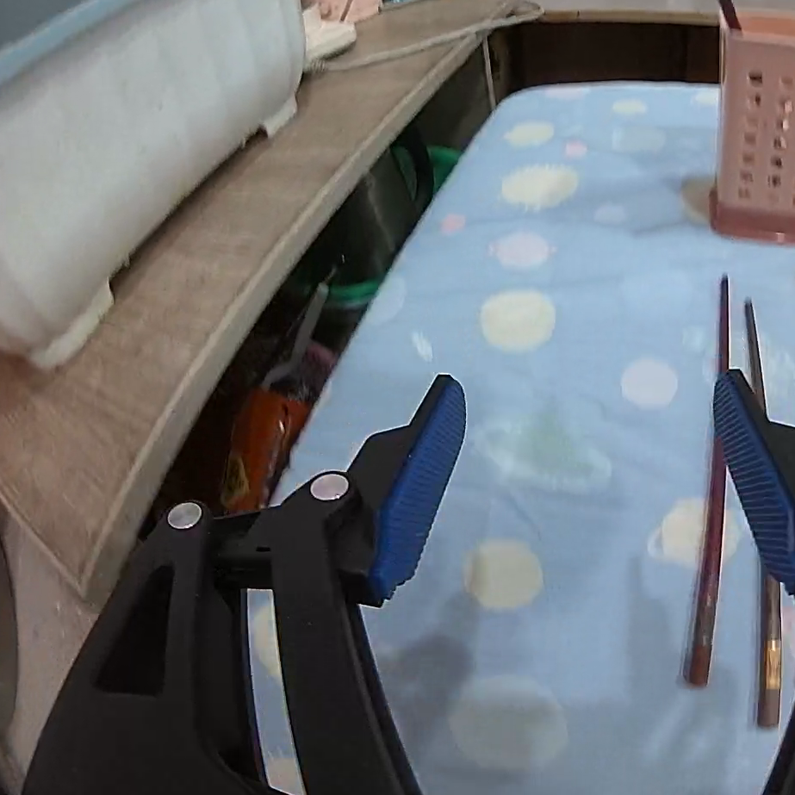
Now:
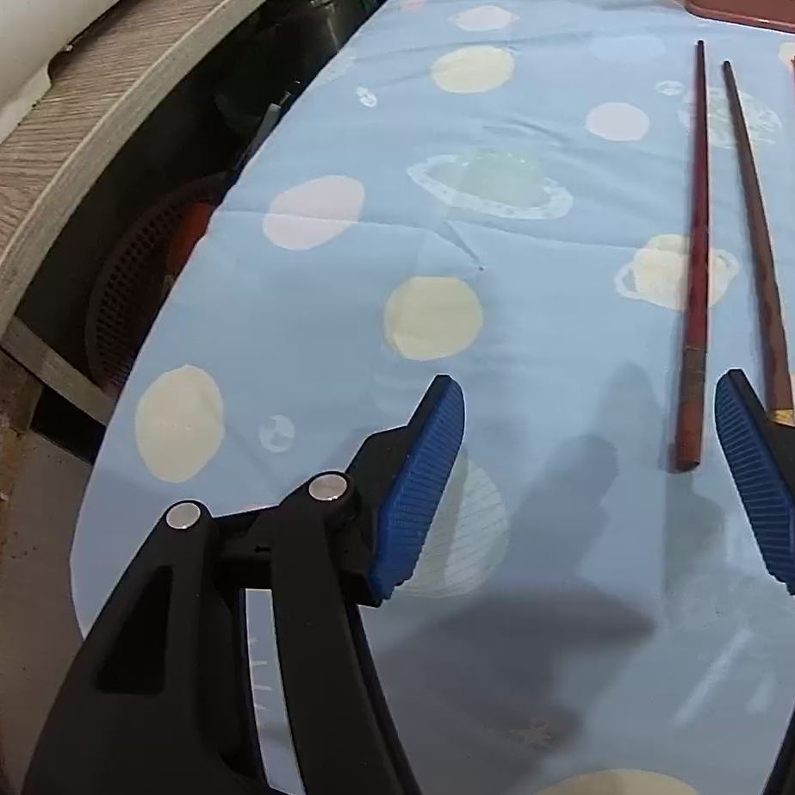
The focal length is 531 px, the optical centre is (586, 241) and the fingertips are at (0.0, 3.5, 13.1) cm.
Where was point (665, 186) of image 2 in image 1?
[689, 450]
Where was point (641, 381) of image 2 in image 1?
[664, 624]
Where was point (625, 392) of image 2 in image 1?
[650, 629]
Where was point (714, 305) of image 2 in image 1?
[726, 560]
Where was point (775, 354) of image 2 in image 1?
[770, 596]
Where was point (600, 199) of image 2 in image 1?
[635, 466]
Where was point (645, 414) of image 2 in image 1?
[667, 650]
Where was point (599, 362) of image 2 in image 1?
[631, 598]
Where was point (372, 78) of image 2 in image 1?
[424, 322]
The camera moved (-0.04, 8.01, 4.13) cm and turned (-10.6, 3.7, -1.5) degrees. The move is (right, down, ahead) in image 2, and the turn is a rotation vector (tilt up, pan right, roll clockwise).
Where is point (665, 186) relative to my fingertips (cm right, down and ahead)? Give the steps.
Same point in image 1: (689, 450)
Lens distortion: too large to triangulate
Depth ≈ 21.7 cm
Right of the camera = (x − centre x) × depth / focal length = (665 − 586) × 21.7 / 531 = 3.2 cm
Down from the camera = (y − centre y) × depth / focal length = (186 − 241) × 21.7 / 531 = -2.2 cm
Offset = (right, down, depth) − fingertips = (3.2, -2.2, 21.7) − (0.0, 3.5, 13.1) = (3.2, -5.7, 8.6) cm
Is that point where the fingertips would close? no
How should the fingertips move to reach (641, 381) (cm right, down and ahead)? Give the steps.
Same point in image 1: (664, 624)
Lens distortion: too large to triangulate
Depth ≈ 16.2 cm
Right of the camera = (x − centre x) × depth / focal length = (641 − 586) × 16.2 / 531 = 1.7 cm
Down from the camera = (y − centre y) × depth / focal length = (381 − 241) × 16.2 / 531 = 4.3 cm
Offset = (right, down, depth) − fingertips = (1.7, 4.3, 16.2) − (0.0, 3.5, 13.1) = (1.7, 0.8, 3.1) cm
Is that point where the fingertips would close? no
